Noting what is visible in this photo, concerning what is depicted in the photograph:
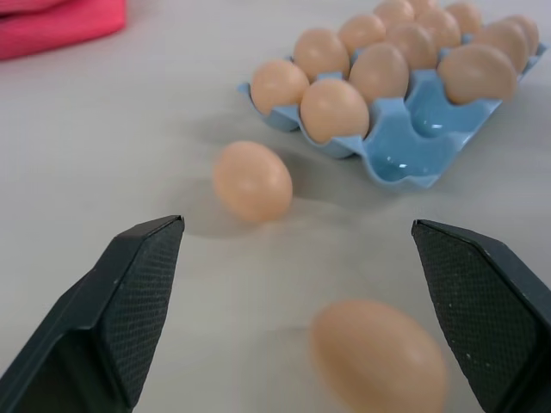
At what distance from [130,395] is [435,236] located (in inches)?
3.19

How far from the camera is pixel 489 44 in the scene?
24.5 cm

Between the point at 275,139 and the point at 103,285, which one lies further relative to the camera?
the point at 275,139

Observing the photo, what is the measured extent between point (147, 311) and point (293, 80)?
0.596ft

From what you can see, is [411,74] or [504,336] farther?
[411,74]

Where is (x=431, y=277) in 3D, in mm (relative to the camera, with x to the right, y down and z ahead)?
(43, 19, 93)

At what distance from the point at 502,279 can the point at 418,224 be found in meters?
0.04

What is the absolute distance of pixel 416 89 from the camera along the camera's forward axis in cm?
22.6

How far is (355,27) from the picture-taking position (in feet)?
0.84

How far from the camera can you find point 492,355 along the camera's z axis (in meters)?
0.07

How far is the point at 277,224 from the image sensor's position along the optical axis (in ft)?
0.60

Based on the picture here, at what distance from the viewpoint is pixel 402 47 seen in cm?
24.4

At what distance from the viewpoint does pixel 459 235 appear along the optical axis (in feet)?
0.26

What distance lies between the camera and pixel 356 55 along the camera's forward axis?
24.6 cm

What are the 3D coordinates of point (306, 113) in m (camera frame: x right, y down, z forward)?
(0.019, -0.058, 0.207)

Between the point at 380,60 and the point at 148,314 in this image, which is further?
the point at 380,60

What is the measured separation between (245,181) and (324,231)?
0.05m

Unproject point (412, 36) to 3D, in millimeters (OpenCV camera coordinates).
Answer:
(100, -125, 244)

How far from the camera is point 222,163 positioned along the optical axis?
17.4 cm

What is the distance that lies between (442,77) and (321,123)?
0.10m
